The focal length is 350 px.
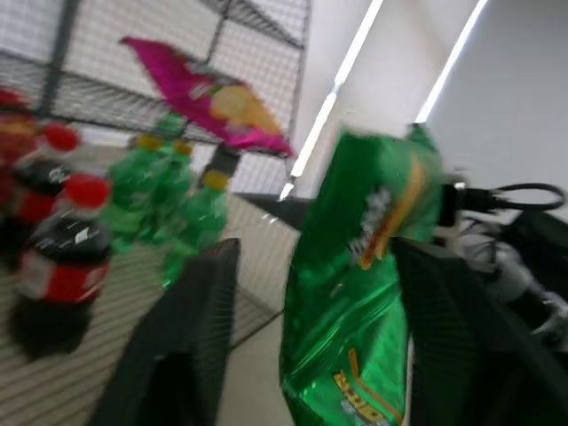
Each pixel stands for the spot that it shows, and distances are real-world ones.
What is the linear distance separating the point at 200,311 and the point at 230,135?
29.4 cm

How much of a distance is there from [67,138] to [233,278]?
12.19 inches

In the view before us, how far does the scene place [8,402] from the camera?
0.798 ft

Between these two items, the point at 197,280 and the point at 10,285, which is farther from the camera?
the point at 10,285

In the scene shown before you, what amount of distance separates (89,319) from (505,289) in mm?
407

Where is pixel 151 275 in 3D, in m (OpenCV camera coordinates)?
(-0.171, 0.077, 0.446)

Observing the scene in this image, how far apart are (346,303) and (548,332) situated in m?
0.37

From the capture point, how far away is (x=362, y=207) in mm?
107

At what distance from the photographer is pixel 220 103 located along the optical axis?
0.38 meters

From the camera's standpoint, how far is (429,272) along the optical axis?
82 millimetres

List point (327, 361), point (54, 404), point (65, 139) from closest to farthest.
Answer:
point (327, 361), point (54, 404), point (65, 139)

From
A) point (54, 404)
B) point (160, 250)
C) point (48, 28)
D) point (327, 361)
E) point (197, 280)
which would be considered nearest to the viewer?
point (197, 280)

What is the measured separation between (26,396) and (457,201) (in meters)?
0.35

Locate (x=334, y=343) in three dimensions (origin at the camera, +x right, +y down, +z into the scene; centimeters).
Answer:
(1.7, 4.3, 11.8)

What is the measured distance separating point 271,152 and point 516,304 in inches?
12.39

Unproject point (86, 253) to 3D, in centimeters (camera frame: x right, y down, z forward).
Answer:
(-14.9, 2.8, 26.1)

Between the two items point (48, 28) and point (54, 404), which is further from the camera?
point (48, 28)

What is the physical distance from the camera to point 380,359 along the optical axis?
129 mm

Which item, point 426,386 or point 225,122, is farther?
point 225,122

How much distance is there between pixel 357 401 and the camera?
121mm

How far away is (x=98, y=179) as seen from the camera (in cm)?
26.7

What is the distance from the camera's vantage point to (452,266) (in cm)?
8.1

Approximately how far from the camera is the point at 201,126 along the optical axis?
1.134 feet
